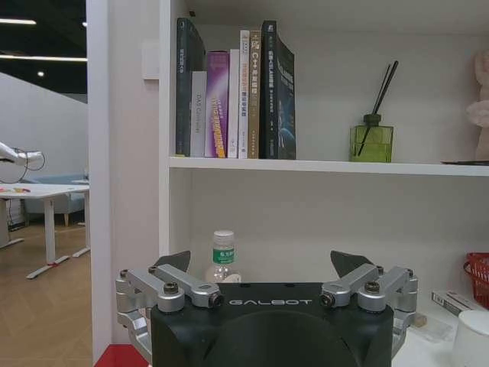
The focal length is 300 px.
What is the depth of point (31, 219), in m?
4.732
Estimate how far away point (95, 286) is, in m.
0.543
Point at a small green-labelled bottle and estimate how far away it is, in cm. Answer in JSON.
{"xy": [370, 139], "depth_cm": 72.6}
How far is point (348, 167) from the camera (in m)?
0.526
